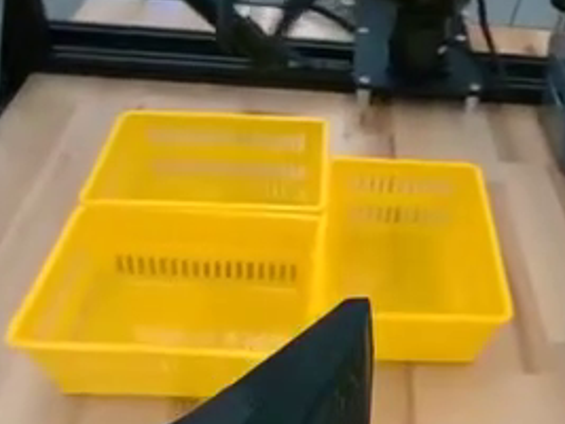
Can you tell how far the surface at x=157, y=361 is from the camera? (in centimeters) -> roughly 37.6cm
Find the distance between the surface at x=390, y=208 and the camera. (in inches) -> roughly 19.8in
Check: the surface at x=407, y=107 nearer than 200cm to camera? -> yep
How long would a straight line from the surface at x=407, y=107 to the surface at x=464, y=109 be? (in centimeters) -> roughly 5.8cm
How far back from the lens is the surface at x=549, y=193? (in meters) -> roughly 0.554m
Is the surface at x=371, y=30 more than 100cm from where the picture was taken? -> nope
